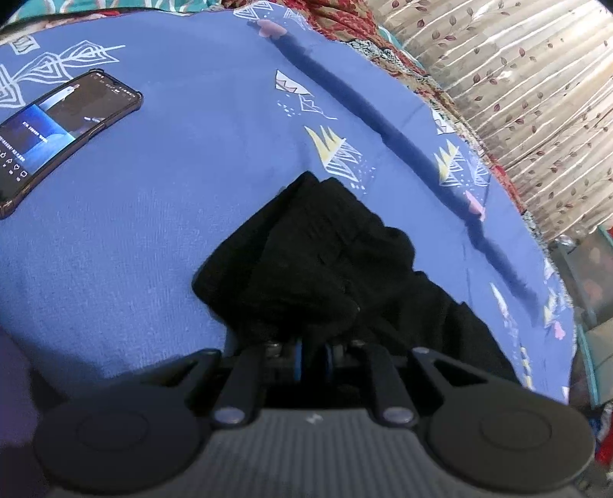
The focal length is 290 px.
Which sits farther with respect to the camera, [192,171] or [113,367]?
[192,171]

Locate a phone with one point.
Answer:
[49, 133]

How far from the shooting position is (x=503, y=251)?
566 mm

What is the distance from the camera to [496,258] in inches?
22.38

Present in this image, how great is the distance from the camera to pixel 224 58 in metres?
0.314

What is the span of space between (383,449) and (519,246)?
75.7 cm

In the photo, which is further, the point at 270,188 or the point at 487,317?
the point at 487,317

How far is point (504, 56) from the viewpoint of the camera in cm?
77.5

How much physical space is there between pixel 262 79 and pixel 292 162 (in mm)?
188

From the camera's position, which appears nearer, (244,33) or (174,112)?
(174,112)

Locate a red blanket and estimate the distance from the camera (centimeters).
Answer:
(344,23), 56.6 centimeters

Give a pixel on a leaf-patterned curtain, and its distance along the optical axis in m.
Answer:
(517, 96), 0.869 m

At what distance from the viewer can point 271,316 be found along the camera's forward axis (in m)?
0.141

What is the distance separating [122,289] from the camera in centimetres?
12.4

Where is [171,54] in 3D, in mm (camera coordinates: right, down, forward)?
(-173, -259, 247)

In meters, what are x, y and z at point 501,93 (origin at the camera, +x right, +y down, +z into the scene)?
(0.835, -0.768, 0.898)

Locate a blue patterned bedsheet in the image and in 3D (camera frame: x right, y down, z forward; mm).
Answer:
(153,229), at (-94, -22, 151)

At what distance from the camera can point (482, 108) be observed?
0.987 metres

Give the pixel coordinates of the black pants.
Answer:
[325,261]

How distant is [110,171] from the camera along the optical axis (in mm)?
148

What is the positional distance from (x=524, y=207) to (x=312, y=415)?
1111mm

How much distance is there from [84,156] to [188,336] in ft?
0.474
